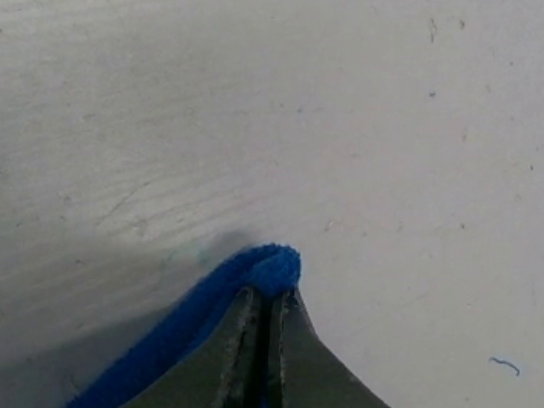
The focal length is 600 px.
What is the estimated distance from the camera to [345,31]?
16.5 cm

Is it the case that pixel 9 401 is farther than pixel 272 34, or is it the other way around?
pixel 272 34

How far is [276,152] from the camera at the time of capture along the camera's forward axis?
157mm

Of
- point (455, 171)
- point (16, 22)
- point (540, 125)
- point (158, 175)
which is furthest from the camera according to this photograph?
point (540, 125)

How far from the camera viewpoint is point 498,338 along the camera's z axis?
0.744 feet

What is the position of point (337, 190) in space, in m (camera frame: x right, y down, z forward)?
(0.019, -0.004, 0.170)

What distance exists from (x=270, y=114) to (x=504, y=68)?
10.4 centimetres

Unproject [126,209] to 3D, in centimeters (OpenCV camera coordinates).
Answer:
(-3.2, 0.1, 13.5)

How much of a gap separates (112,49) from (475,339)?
16.4 centimetres

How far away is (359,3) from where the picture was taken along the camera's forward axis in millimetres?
167

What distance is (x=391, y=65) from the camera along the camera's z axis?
177mm

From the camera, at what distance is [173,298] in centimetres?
14.4

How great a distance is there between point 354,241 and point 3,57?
0.104 m

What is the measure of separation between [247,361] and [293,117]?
78 millimetres

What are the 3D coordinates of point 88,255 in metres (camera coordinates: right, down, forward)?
(-0.040, 0.011, 0.131)

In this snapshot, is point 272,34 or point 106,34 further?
point 272,34

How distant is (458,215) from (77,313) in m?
0.130

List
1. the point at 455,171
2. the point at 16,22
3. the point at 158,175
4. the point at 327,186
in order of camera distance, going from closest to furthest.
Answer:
the point at 16,22
the point at 158,175
the point at 327,186
the point at 455,171

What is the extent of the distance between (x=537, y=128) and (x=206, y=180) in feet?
0.478

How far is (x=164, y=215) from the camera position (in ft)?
0.460

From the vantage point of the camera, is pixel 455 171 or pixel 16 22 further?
pixel 455 171

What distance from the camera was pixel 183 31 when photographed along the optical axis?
5.42 inches

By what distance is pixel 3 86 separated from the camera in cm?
11.8
